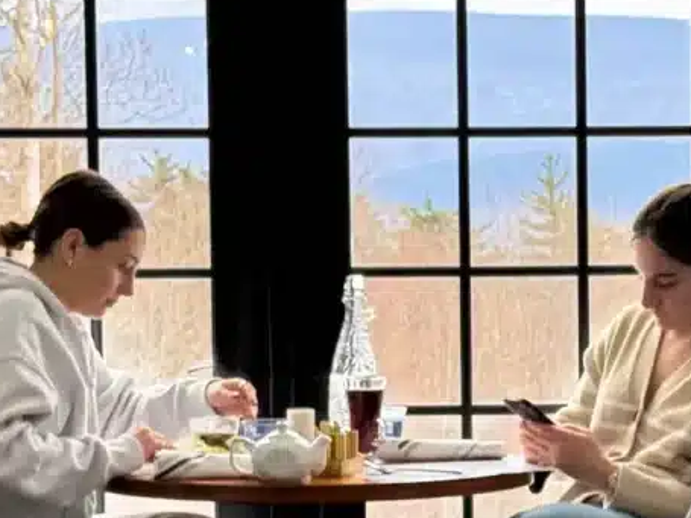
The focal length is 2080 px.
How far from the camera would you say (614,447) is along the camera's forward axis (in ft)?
13.0

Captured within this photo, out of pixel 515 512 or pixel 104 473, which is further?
pixel 515 512

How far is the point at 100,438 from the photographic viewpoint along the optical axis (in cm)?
383

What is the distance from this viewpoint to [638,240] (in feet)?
12.8

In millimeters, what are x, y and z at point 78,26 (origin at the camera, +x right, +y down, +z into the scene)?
(-542, -477, 4374)

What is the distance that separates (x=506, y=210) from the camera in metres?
4.35

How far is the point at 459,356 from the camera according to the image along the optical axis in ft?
14.3

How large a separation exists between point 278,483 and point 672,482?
0.71 meters

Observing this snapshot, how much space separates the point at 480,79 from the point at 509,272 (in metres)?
0.41

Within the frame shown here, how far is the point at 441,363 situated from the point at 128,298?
66 centimetres

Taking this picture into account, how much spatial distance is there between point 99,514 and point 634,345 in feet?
3.74

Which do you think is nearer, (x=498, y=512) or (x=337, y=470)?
(x=337, y=470)

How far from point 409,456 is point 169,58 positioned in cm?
103

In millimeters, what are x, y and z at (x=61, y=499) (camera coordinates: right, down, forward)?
(-481, 411, 3663)

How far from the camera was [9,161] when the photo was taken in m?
4.42

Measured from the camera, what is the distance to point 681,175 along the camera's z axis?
4.32 m

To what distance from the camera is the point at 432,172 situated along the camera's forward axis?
171 inches

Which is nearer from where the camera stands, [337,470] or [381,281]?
[337,470]

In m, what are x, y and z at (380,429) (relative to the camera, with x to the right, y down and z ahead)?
(0.07, 0.32, 3.97)

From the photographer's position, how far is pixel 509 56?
4.34 metres

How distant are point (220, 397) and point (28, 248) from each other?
646mm
